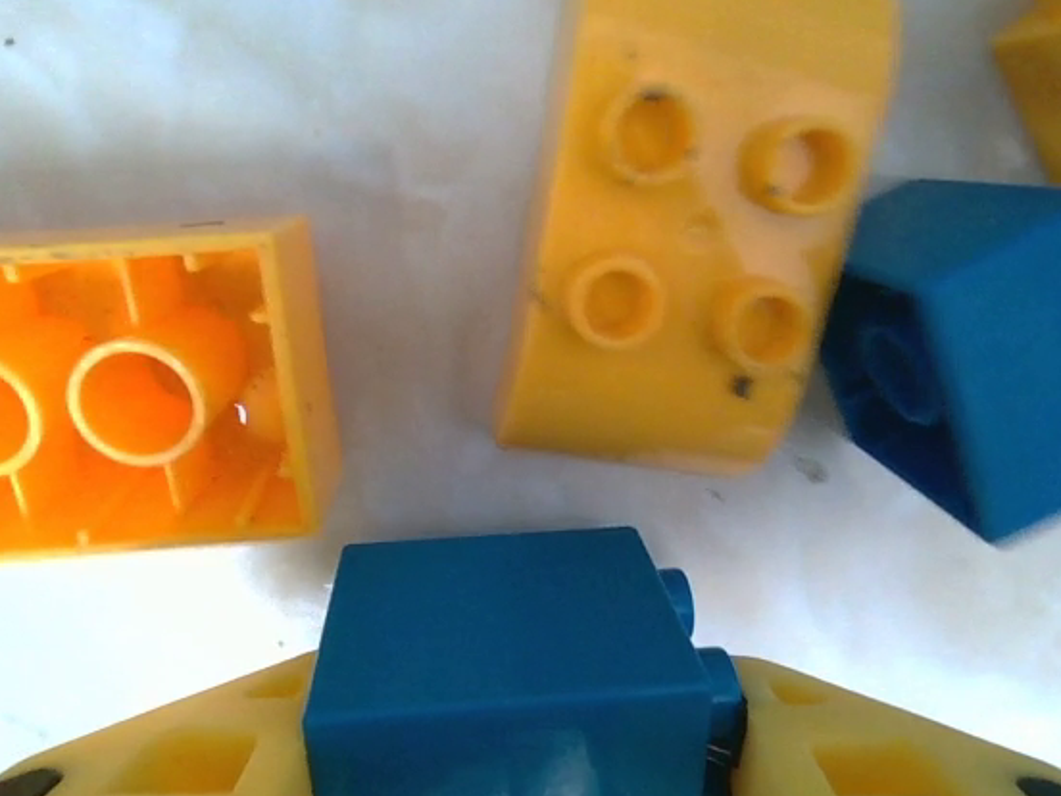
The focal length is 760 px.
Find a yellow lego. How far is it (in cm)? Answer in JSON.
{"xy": [706, 222], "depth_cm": 7.5}
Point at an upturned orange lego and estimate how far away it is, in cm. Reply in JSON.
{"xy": [110, 395], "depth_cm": 7.6}
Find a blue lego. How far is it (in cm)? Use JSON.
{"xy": [494, 691], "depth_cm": 7.2}
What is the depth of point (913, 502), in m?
0.113
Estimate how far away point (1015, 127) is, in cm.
9.5
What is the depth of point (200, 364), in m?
0.075
